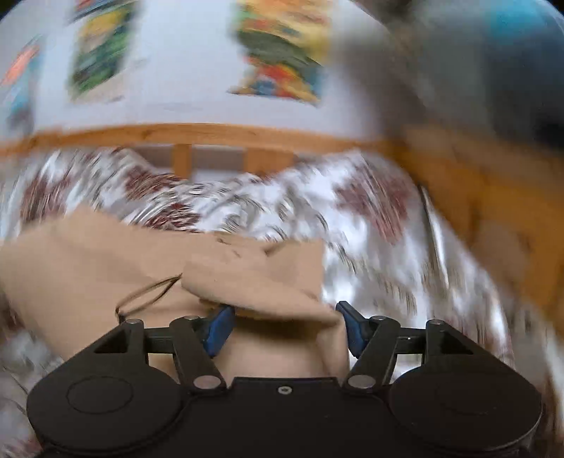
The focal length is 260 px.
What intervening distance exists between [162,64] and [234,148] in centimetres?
35.8

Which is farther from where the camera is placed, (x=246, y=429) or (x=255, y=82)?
(x=255, y=82)

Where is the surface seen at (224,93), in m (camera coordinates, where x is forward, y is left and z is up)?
(0.619, 0.163, 0.399)

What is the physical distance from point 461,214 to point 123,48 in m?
0.970

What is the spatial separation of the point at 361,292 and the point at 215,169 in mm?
514

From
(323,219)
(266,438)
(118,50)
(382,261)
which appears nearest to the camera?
(266,438)

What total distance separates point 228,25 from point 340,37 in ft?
1.018

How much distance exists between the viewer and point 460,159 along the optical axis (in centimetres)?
38.0

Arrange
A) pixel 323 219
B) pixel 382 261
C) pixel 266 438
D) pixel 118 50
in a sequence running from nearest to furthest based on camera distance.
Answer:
1. pixel 266 438
2. pixel 382 261
3. pixel 323 219
4. pixel 118 50

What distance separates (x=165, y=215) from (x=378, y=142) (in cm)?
53.0

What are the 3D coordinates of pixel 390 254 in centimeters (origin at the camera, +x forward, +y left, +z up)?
(35.9, -15.3, -2.0)

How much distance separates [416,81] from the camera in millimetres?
386

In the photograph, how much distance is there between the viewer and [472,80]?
24.0 centimetres

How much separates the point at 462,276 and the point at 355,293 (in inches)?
5.49

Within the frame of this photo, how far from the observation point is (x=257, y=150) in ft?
2.028

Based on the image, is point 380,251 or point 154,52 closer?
point 380,251

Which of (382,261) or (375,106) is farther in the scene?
(375,106)

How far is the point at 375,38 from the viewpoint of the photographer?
0.549 m

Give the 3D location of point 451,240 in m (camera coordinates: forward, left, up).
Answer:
(0.326, -0.240, 0.001)

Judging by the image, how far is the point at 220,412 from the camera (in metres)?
0.046

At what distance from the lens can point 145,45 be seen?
53.7cm

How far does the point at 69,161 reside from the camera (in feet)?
1.563

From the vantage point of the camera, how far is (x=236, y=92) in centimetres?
62.0
